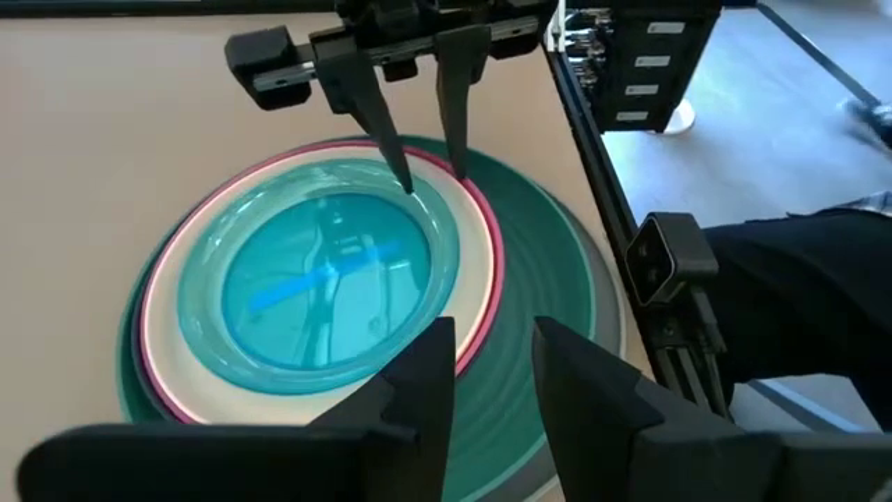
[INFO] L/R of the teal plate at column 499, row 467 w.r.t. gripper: right
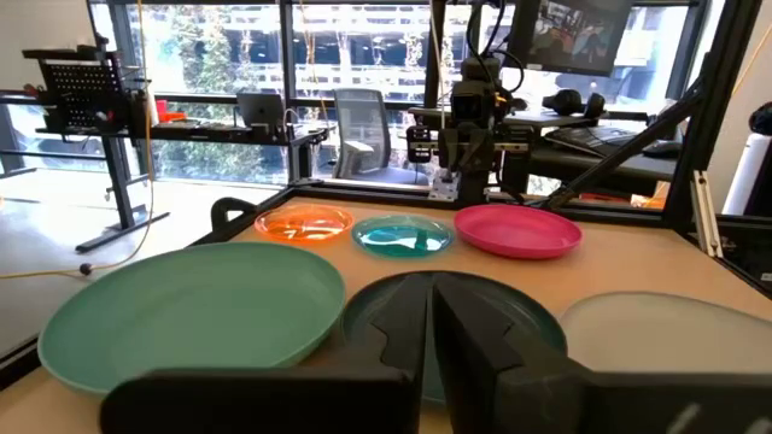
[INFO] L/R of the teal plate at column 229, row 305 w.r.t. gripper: left
